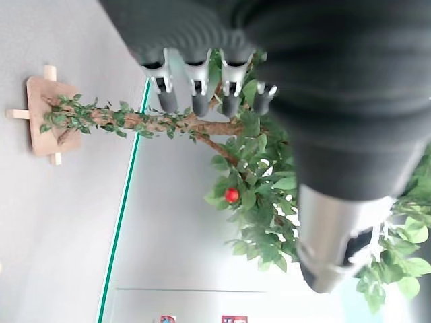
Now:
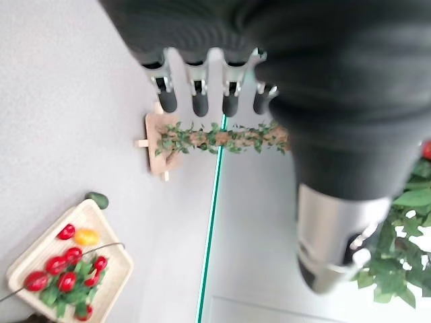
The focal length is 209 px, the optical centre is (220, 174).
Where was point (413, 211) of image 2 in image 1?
[290, 196]
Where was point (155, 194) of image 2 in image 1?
[40, 178]
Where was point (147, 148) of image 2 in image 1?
[27, 121]
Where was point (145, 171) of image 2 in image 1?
[24, 150]
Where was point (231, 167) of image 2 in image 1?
[145, 152]
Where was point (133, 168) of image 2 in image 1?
[6, 145]
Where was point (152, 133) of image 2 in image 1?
[36, 103]
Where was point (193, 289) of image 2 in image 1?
[95, 284]
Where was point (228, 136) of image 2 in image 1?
[139, 119]
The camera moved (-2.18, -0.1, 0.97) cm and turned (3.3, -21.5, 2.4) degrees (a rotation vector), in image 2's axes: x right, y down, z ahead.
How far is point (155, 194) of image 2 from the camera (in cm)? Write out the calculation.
Match in image 1: (40, 178)
Lens distortion: small
Without the rotation = (40, 178) rotated by (-3.3, 21.5, -2.4) degrees = (147, 193)
Parallax in x = 147 - 155 = -8 px, too small to triangulate
Depth ≈ 57.8 cm
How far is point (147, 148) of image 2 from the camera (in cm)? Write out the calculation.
Match in image 1: (27, 121)
Lens distortion: small
Without the rotation = (27, 121) rotated by (-3.3, 21.5, -2.4) degrees = (139, 148)
Parallax in x = 139 - 147 = -8 px, too small to triangulate
Depth ≈ 53.5 cm
